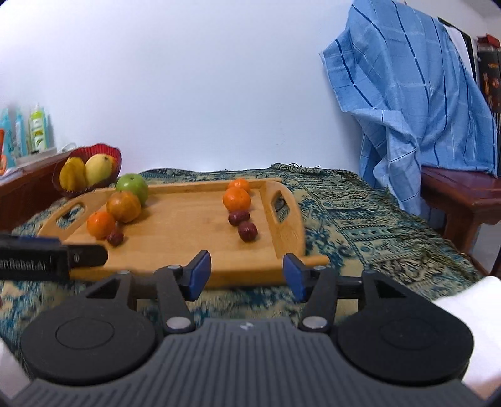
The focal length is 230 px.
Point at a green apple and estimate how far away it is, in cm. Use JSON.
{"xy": [133, 182], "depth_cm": 35.1}
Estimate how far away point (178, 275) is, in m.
0.092
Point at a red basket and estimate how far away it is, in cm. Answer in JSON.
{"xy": [84, 153], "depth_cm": 59.7}
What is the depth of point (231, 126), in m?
0.718
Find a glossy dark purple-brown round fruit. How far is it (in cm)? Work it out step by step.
Pixel: (247, 231)
Endpoints: (244, 221), (251, 241)
Size in pixels = √((251 - 244)² + (241 - 221)²) = 21 px
True size ≈ 2.5 cm
Distance from the camera = focal length · true size / size in pixels = 230 · 2.5 / 21 = 27.4 cm
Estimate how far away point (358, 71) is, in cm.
61.6
